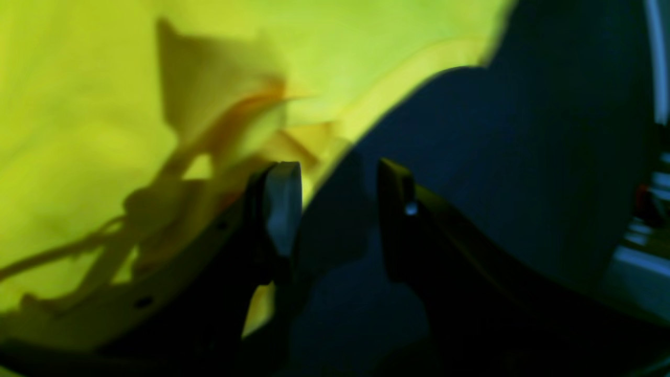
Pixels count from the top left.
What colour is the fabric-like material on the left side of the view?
It is bright yellow.
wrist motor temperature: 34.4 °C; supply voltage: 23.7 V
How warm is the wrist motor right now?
The wrist motor is at 34.4 °C.
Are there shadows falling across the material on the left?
Yes, dark shadows fall across it.
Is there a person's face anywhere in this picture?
No, there is no face in view.
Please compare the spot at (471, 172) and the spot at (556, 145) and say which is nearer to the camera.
the spot at (471, 172)
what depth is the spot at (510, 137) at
~22.8 centimetres
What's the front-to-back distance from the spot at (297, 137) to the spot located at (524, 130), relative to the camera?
~8.7 centimetres
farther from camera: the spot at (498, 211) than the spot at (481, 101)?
yes
